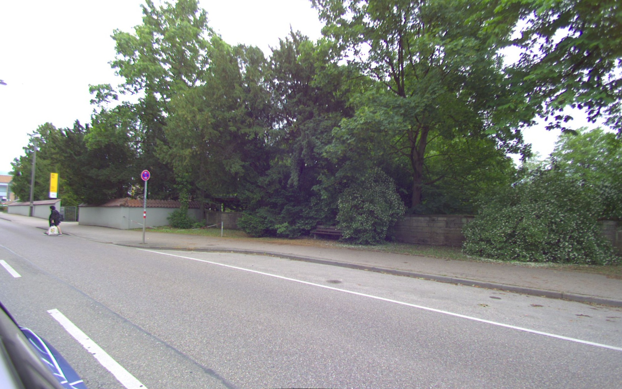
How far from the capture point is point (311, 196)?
17.9 meters

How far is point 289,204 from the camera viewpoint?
16.6 meters

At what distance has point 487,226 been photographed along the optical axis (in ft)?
33.9

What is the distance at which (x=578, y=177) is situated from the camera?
11.5 m

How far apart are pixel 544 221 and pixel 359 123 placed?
5.99 metres

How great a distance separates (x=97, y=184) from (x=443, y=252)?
72.7 feet

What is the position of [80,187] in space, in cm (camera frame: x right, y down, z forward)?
(-1683, -43, 2414)

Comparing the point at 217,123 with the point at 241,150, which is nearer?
the point at 217,123

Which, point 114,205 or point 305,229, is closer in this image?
point 305,229

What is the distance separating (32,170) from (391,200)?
46.0 m

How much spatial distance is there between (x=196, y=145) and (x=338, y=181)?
728 cm

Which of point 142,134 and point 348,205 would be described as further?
point 142,134

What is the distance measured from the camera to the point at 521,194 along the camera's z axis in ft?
33.6

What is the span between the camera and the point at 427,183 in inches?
626

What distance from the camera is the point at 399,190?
16267mm

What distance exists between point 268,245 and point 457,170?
404 inches

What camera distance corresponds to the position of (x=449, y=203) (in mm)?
13995

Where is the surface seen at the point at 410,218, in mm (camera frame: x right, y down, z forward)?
(4714, 1078, 14588)

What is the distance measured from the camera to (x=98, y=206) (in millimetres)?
23572

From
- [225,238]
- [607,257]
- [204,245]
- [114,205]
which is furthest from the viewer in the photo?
[114,205]

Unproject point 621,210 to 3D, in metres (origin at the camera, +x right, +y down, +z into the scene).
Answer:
(9.93, 0.51, 10.18)

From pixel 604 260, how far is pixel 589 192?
11.8ft

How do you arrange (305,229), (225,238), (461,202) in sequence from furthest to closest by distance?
(305,229), (225,238), (461,202)
